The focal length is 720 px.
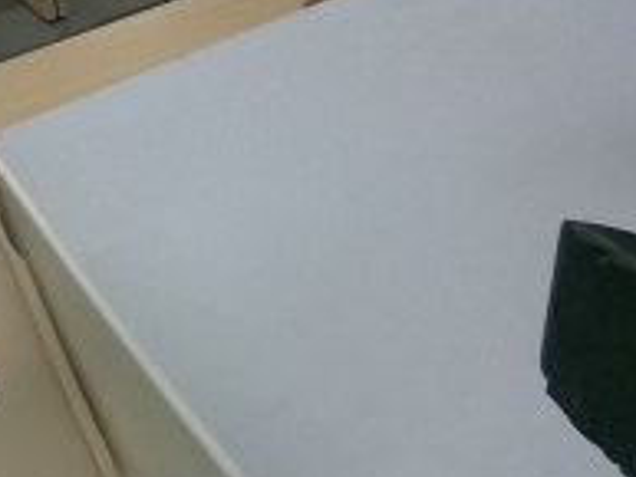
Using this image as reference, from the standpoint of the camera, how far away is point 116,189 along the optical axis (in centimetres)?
34.6

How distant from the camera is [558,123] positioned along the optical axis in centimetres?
41.9

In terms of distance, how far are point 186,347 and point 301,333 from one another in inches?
1.87

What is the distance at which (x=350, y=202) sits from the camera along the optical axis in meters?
0.358

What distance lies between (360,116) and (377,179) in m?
0.053

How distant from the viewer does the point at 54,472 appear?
22.0 centimetres

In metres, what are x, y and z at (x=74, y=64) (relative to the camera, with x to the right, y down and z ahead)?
(-0.163, -0.117, 0.457)

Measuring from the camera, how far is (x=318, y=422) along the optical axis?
271mm

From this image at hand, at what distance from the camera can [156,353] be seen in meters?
0.282

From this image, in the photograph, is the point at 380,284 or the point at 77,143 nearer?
the point at 380,284

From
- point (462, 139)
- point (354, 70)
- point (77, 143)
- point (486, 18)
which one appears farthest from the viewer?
point (486, 18)

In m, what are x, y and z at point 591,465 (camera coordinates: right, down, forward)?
(0.094, 0.080, 0.273)

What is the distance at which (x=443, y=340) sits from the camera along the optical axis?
305mm

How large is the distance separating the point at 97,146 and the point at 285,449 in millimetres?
195

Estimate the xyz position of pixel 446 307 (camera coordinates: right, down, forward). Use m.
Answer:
(0.053, 0.029, 0.317)

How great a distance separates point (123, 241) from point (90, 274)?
0.078 feet

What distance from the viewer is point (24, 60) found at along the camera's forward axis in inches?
17.93

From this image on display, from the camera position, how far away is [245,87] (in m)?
0.419

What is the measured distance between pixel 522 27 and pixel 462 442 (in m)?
0.315

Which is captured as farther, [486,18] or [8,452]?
[486,18]

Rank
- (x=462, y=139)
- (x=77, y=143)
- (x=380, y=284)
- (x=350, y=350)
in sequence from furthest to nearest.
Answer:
(x=462, y=139) → (x=77, y=143) → (x=380, y=284) → (x=350, y=350)

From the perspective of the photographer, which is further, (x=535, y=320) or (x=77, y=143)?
(x=77, y=143)

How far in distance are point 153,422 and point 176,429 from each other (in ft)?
0.057
